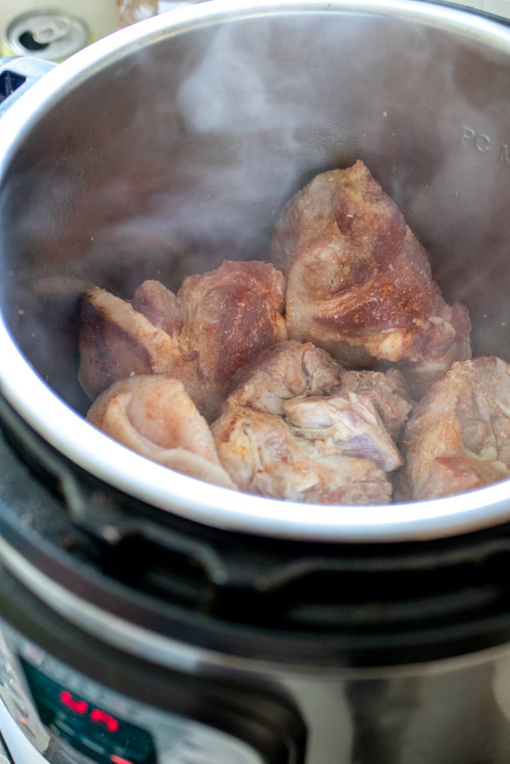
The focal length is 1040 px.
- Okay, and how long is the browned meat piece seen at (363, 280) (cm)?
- Approximately 10.9 cm.
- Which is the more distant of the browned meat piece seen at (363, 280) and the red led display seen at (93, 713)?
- The browned meat piece is the more distant one.
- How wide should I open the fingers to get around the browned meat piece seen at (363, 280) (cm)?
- roughly 7.6 cm
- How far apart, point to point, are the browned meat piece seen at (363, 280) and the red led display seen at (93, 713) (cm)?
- They're about 23.9 cm apart.
